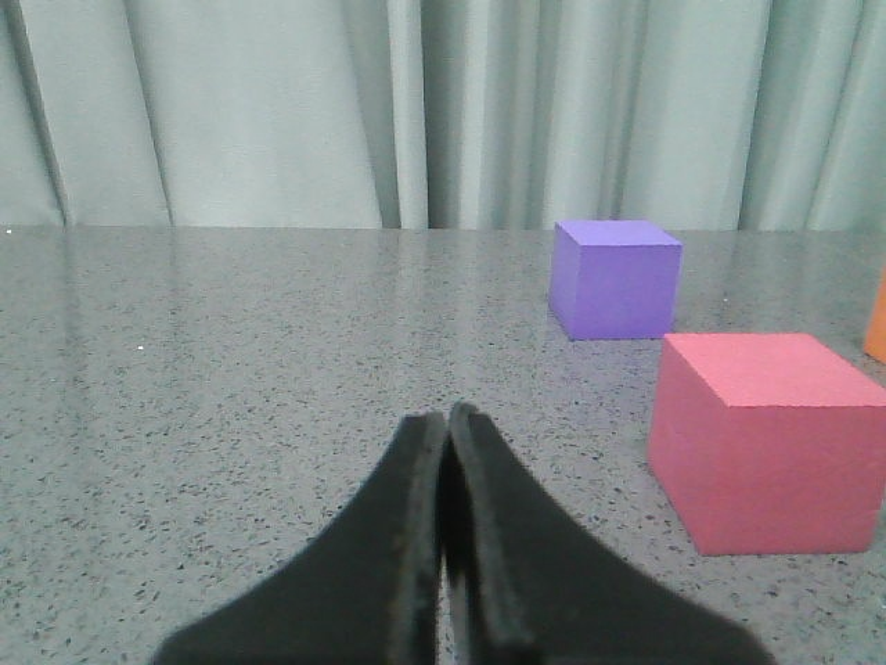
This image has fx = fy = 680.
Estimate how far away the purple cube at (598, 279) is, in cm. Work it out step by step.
Physical span ~ 7.9 cm
Edges: (551, 279), (677, 279)
Span in the image = 677 - 551 = 126 px
Depth = focal length * physical span / span in the image = 680 * 7.9 / 126 = 42.6 cm
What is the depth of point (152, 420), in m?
0.314
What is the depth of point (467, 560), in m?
0.086
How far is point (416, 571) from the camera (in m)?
0.072
